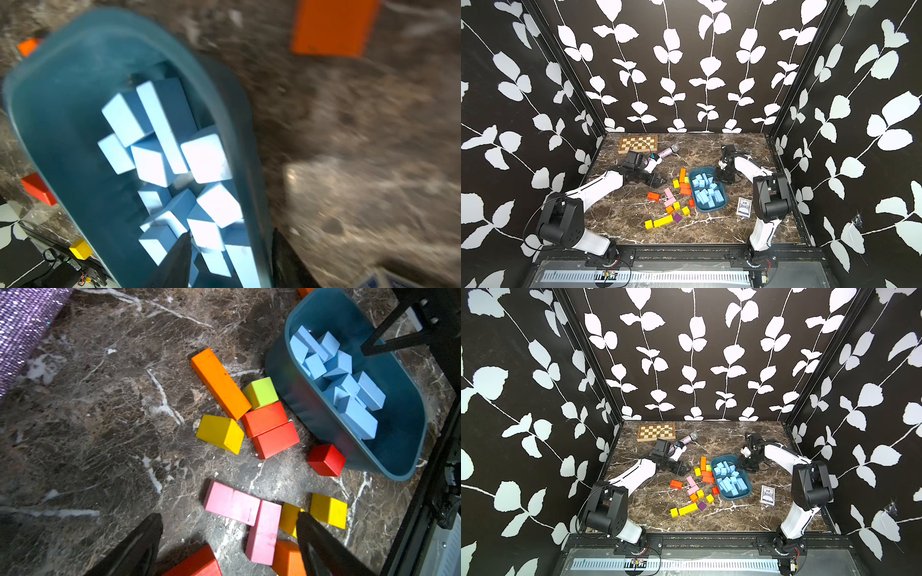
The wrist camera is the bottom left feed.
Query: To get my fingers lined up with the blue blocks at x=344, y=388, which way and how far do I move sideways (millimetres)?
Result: right 167 mm
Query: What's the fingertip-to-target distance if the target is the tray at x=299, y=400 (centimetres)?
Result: 16.6 cm
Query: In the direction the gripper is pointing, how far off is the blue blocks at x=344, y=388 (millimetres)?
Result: 163 mm
